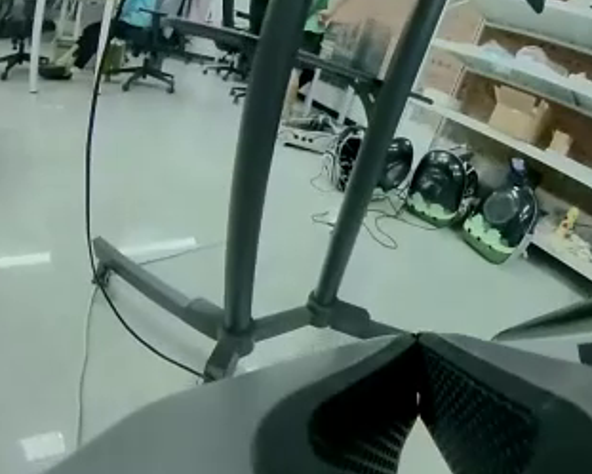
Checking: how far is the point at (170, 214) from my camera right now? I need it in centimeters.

About 108.0 centimeters.

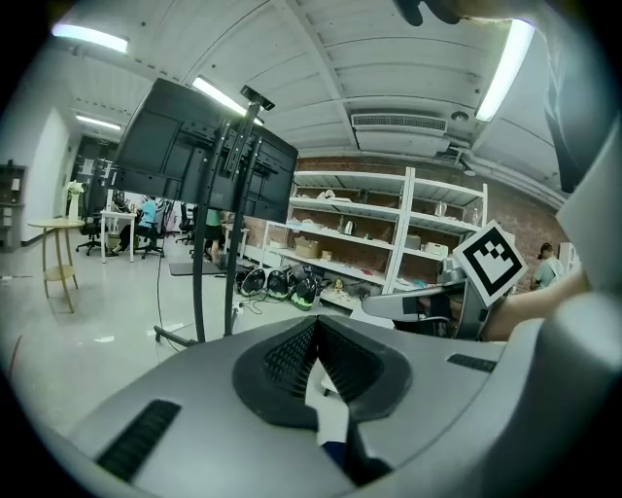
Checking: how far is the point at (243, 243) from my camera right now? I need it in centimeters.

About 345.8 centimeters.

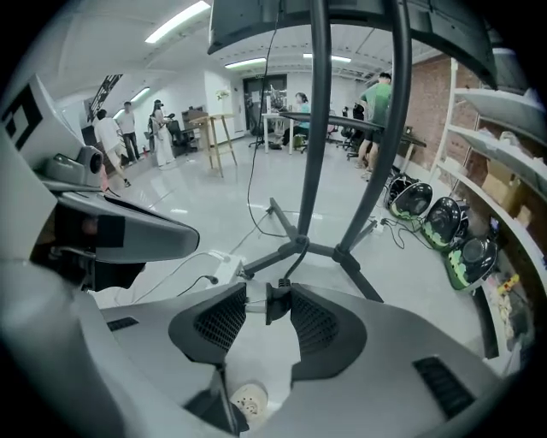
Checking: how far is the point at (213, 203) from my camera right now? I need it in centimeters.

About 109.3 centimeters.

